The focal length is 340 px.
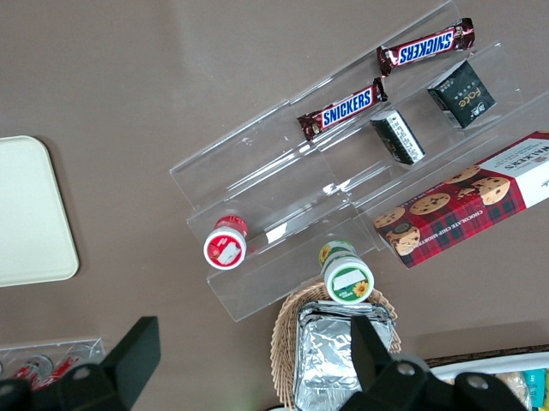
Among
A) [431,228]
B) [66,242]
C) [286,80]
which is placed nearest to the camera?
[431,228]

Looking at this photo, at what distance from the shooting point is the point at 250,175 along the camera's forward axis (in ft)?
1.867

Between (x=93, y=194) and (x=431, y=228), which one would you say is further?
(x=93, y=194)

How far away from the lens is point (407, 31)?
1.740ft

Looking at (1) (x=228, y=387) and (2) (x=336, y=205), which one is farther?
(1) (x=228, y=387)

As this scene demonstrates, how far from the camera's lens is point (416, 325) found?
65.0cm

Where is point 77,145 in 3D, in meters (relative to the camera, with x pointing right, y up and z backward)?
(-0.329, 0.095, -0.558)

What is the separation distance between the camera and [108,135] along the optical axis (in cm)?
55.5

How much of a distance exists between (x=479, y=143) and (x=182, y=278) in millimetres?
563

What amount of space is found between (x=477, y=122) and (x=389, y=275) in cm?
29.2

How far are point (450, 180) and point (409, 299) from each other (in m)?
0.264

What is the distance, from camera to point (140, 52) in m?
0.530

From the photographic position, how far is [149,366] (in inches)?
5.22

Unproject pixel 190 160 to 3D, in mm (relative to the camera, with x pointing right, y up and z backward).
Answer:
(-148, 70, -561)

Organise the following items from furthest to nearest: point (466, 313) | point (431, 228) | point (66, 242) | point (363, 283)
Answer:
point (466, 313), point (66, 242), point (431, 228), point (363, 283)

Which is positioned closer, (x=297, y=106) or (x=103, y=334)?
(x=297, y=106)

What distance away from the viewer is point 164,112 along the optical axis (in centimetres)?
54.9

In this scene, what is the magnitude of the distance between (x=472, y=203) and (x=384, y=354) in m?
0.328

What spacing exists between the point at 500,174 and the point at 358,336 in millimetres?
365

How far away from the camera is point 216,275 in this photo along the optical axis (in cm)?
48.9

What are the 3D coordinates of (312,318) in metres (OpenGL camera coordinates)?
(0.055, -0.192, -0.566)

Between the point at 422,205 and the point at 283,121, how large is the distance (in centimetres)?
25.0

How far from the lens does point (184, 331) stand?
25.40 inches
